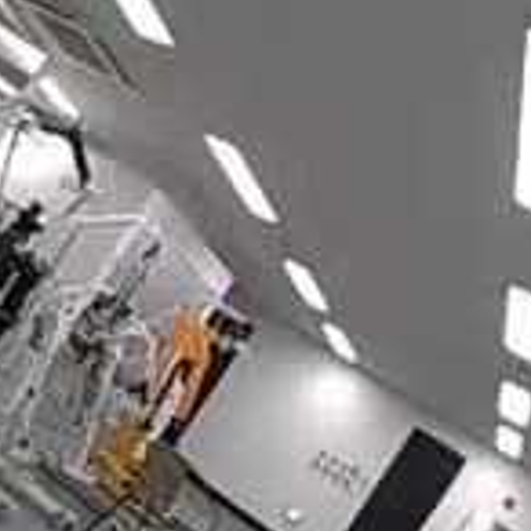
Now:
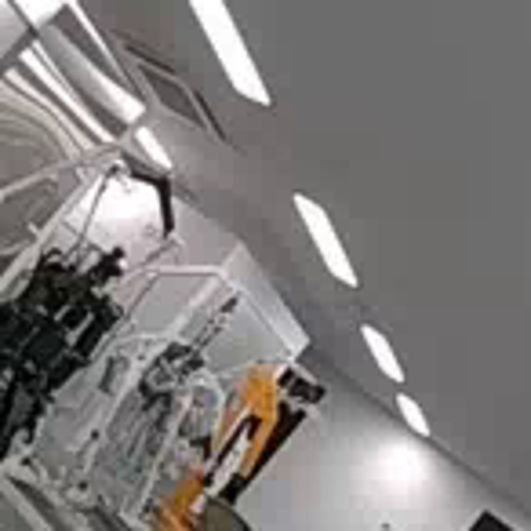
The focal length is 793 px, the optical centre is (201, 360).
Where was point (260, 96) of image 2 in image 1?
[162, 38]
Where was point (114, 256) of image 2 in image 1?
[32, 212]
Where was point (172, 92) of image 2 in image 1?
[72, 39]
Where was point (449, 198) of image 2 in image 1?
[356, 127]
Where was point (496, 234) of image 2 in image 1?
[404, 159]
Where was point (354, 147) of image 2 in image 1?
[260, 83]
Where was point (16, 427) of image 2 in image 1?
out of view
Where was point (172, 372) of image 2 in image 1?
[102, 323]
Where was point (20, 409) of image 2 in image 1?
out of view
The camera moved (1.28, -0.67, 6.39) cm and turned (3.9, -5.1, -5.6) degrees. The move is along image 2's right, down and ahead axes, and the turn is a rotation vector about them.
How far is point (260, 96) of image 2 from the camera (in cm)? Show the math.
Same point in image 1: (162, 38)
Lens distortion: small
Without the rotation = (162, 38) rotated by (-3.9, 5.1, 5.6) degrees = (261, 100)
Parallax in y = 100 - 96 = 4 px, too small to triangulate
Depth ≈ 467.5 cm
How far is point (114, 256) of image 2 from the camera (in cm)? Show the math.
Same point in image 1: (32, 212)
Lens distortion: small
Without the rotation = (32, 212) rotated by (-3.9, 5.1, 5.6) degrees = (118, 257)
Parallax in x = 118 - 114 = 4 px, too small to triangulate
Depth ≈ 336.1 cm
